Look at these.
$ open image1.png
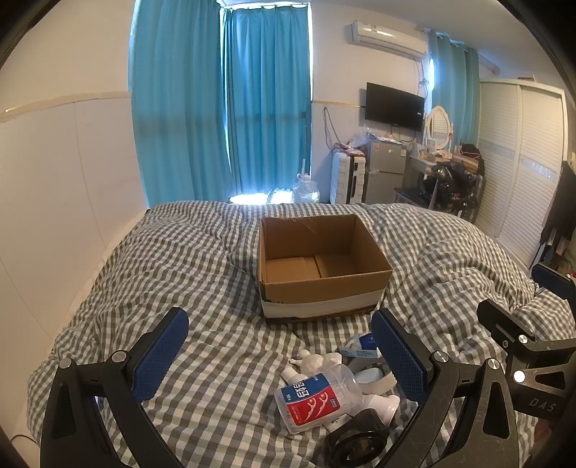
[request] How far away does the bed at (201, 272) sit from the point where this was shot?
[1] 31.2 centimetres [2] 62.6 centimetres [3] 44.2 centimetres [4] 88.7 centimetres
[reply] [3] 44.2 centimetres
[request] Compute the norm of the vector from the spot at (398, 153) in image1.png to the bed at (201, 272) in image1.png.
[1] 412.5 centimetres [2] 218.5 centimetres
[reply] [2] 218.5 centimetres
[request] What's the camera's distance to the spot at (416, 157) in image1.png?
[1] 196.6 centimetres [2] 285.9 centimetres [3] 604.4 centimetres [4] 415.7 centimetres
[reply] [1] 196.6 centimetres
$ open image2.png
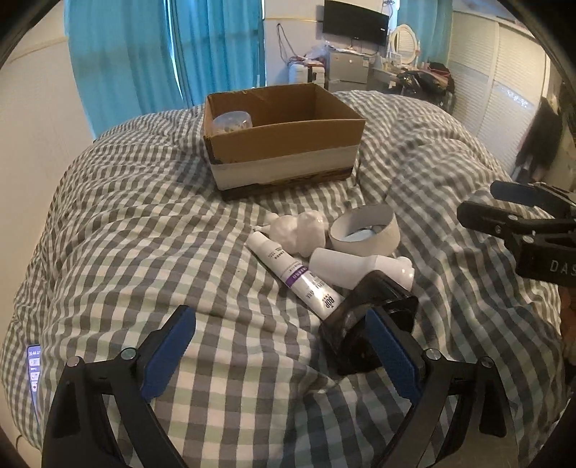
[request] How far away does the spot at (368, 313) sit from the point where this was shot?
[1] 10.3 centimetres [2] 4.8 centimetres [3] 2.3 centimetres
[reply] [1] 10.3 centimetres
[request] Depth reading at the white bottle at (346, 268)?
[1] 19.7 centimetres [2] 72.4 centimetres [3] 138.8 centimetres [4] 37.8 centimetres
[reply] [1] 19.7 centimetres
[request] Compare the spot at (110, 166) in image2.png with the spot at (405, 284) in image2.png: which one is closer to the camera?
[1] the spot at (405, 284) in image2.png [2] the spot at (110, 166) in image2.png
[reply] [1] the spot at (405, 284) in image2.png
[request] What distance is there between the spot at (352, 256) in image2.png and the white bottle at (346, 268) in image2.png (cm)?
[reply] 1.4 centimetres.
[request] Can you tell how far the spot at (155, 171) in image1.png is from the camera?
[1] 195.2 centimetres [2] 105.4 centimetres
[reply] [2] 105.4 centimetres
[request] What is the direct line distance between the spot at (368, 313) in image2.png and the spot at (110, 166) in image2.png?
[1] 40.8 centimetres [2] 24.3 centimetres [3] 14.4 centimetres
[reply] [1] 40.8 centimetres
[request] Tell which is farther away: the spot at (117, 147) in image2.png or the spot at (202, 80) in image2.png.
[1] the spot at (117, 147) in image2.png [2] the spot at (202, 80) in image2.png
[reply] [2] the spot at (202, 80) in image2.png
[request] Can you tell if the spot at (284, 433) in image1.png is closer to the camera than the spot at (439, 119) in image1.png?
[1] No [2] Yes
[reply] [2] Yes
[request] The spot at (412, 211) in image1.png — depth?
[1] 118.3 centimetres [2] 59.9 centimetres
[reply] [2] 59.9 centimetres
